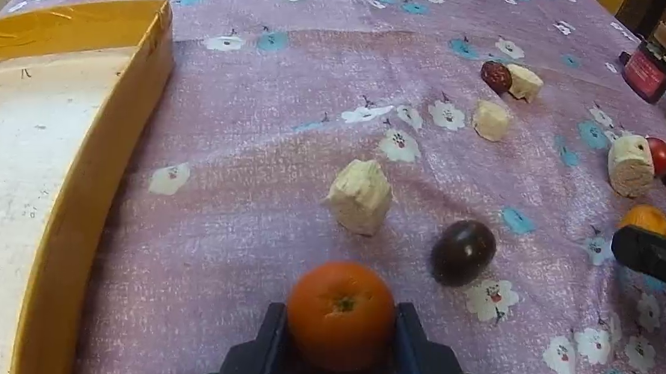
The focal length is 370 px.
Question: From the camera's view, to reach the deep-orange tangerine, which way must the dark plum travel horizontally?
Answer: left

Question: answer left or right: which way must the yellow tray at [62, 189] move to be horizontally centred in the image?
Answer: right

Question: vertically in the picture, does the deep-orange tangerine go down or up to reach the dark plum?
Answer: up

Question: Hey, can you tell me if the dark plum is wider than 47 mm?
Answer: no

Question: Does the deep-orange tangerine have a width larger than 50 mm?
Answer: no

